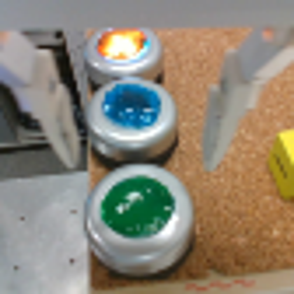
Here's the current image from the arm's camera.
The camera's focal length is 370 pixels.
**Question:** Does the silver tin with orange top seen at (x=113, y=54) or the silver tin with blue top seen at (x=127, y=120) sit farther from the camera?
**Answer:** The silver tin with orange top.

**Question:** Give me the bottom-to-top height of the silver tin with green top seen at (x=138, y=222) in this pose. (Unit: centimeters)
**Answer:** About 4.1 centimeters.

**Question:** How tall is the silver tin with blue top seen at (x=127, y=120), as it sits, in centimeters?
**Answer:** About 4.5 centimeters.

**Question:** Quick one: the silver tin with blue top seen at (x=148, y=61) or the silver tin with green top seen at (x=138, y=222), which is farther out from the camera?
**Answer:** The silver tin with blue top.

